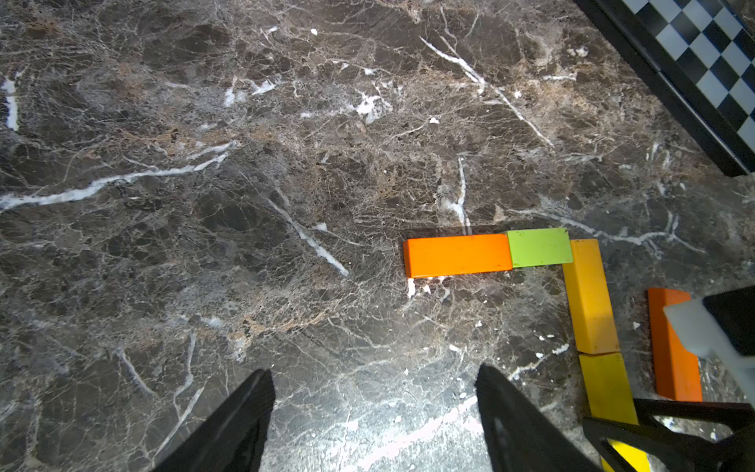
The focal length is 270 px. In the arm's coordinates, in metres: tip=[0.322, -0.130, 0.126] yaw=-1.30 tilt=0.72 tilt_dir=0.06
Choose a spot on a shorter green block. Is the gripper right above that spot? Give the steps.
Shorter green block: at (538, 246)
Going straight down, the gripper lands at: (345, 335)
Gap right in the image ≈ 0.164 m
Gap up in the image ≈ 0.064 m
Image right, in the arm's axes = (cos(yaw), sin(yaw)) = (cos(-1.30), sin(-1.30)) = (0.267, -0.964)
Image up, in the arm's axes = (-sin(yaw), cos(yaw)) = (0.964, 0.267)
Move = gap right × image right + gap up × image up = 0.164 × (0.267, -0.964) + 0.064 × (0.964, 0.267) = (0.105, -0.141) m
Target = tip + move = (0.322, -0.130) + (0.105, -0.141) = (0.427, -0.271) m
Length of the move = √(0.105² + (-0.141)²) = 0.176 m
Lined up (within 0.02 m)? 0.176 ≥ 0.02, so no
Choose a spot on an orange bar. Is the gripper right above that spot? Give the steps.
Orange bar: at (454, 254)
Going straight down, the gripper lands at: (345, 335)
Gap right in the image ≈ 0.086 m
Gap up in the image ≈ 0.057 m
Image right, in the arm's axes = (cos(yaw), sin(yaw)) = (cos(-1.30), sin(-1.30)) = (0.267, -0.964)
Image up, in the arm's axes = (-sin(yaw), cos(yaw)) = (0.964, 0.267)
Move = gap right × image right + gap up × image up = 0.086 × (0.267, -0.964) + 0.057 × (0.964, 0.267) = (0.078, -0.068) m
Target = tip + move = (0.322, -0.130) + (0.078, -0.068) = (0.400, -0.198) m
Length of the move = √(0.078² + (-0.068)²) = 0.103 m
Lined up (within 0.02 m)? 0.103 ≥ 0.02, so no
